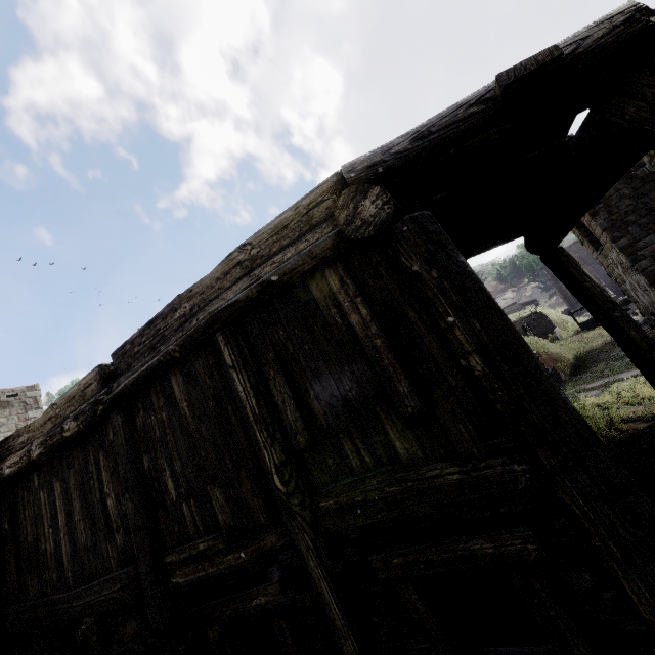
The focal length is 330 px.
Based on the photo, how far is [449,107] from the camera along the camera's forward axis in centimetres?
289

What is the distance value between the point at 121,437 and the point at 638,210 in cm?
2144

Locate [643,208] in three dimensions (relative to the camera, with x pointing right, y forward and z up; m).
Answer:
(14.54, 15.09, 5.49)

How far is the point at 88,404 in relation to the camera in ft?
16.7

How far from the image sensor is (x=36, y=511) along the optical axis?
570 cm

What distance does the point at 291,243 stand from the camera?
3.61 metres

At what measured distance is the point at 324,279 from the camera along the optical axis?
11.2ft

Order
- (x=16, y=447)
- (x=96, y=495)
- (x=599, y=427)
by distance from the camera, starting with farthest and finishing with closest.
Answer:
1. (x=599, y=427)
2. (x=16, y=447)
3. (x=96, y=495)

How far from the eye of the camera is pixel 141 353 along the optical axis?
4664mm

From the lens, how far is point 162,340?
4.46 metres

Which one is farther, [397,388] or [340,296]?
[340,296]

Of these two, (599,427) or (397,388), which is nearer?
(397,388)

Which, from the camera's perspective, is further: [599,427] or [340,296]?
[599,427]

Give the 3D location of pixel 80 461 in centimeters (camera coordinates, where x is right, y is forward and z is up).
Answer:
(-395, 523, -213)

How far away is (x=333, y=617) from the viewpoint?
3031mm

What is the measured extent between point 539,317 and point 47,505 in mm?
36419

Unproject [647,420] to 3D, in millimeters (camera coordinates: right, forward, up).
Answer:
(7942, 8133, -2300)

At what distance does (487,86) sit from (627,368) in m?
16.6

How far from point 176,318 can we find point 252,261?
4.58 feet

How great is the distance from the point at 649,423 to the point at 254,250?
10.1 meters

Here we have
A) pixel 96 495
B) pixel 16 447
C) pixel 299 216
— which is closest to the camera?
pixel 299 216

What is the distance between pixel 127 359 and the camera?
4.82m

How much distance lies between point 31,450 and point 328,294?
6196 mm
